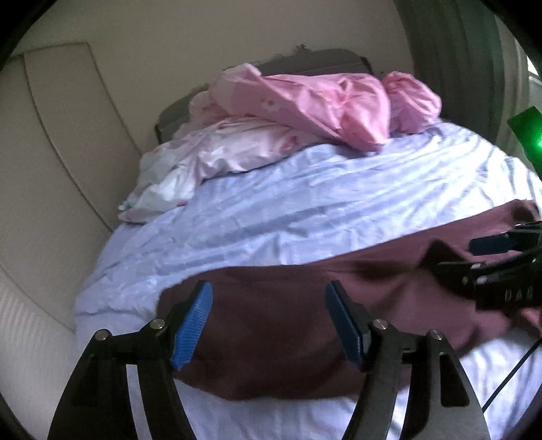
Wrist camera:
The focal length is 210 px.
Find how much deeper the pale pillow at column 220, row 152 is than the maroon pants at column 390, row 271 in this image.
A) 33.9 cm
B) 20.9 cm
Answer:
A
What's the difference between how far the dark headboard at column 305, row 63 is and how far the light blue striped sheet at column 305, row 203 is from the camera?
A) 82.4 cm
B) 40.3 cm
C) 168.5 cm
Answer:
A
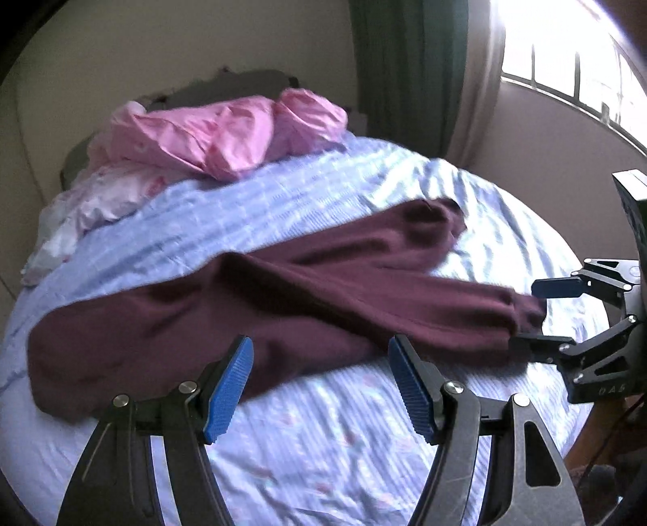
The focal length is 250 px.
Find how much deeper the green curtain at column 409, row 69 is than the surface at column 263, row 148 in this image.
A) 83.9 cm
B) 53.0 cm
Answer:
B
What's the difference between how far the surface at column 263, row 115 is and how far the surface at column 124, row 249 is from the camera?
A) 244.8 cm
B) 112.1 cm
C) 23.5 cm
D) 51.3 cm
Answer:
C
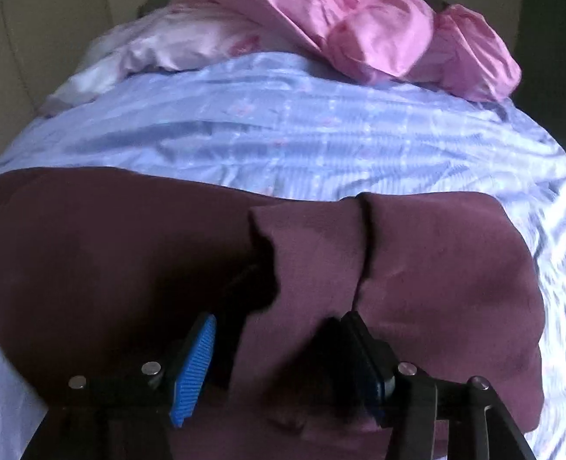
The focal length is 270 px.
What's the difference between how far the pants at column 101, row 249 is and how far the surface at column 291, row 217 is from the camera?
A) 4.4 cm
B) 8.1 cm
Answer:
B
